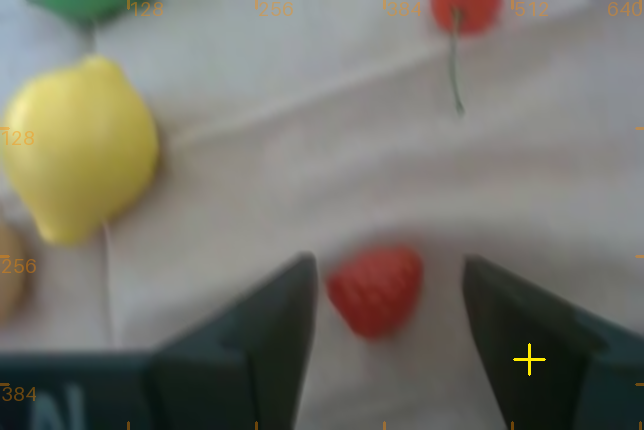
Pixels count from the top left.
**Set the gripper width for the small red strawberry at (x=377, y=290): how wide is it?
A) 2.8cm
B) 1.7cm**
A

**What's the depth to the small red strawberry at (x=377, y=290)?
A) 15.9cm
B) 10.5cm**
B

